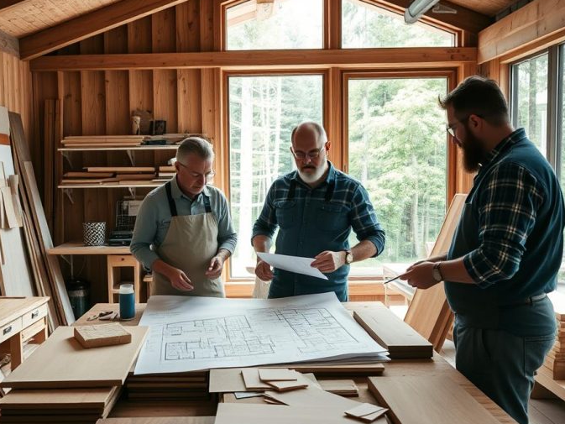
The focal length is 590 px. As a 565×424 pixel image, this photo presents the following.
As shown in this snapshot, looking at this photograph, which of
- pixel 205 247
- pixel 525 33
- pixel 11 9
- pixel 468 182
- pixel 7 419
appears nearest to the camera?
pixel 7 419

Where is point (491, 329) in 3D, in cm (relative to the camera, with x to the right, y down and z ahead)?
(66, 38, 195)

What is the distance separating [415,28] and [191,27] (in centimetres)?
221

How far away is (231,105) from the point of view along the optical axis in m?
5.90

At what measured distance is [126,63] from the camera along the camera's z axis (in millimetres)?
5561

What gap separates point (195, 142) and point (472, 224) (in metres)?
1.36

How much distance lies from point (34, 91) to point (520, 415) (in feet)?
17.0

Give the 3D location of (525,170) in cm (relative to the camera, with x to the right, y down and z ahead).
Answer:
(71, -12, 180)

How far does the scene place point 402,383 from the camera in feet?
5.17

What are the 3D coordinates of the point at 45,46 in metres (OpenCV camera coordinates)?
(-2.17, -1.52, 5.26)

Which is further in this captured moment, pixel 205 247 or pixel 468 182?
pixel 468 182

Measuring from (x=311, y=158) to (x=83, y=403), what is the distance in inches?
68.0

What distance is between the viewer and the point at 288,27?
19.2 ft

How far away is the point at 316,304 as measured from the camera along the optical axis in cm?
238

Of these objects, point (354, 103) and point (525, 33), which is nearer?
point (525, 33)

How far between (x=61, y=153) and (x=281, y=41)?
2.41 metres

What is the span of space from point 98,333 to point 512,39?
457cm

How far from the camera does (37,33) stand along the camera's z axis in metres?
5.26

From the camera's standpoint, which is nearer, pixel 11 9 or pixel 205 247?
pixel 205 247

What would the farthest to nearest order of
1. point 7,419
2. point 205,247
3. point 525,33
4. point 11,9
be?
point 525,33 > point 11,9 > point 205,247 > point 7,419

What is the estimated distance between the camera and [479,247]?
6.01ft

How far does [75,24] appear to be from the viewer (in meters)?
5.24

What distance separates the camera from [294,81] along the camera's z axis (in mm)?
5948
